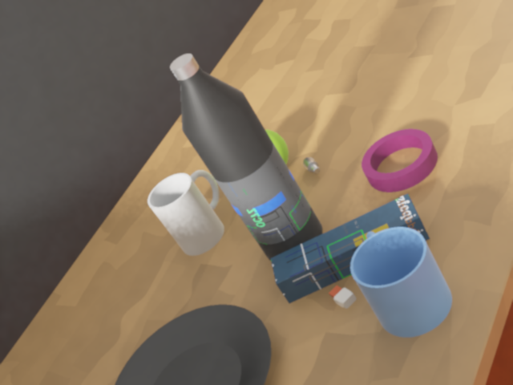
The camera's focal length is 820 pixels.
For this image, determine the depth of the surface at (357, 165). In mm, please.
1190 mm
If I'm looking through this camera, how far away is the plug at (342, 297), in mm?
992 mm
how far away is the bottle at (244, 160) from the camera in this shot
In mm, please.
1001 mm
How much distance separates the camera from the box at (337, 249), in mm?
1016 mm
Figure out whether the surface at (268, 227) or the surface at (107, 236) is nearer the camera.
the surface at (268, 227)
